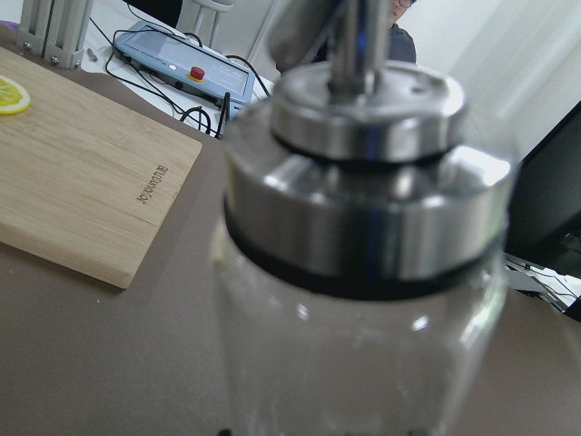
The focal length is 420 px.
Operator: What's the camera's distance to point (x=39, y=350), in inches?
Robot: 10.1 in
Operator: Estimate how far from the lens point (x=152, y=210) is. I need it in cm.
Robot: 37.7 cm
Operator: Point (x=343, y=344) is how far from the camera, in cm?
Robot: 24.8 cm
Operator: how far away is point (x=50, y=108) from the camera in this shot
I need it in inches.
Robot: 16.4 in
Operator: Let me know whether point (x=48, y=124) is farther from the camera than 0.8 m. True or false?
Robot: false
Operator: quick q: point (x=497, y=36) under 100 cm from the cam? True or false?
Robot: false
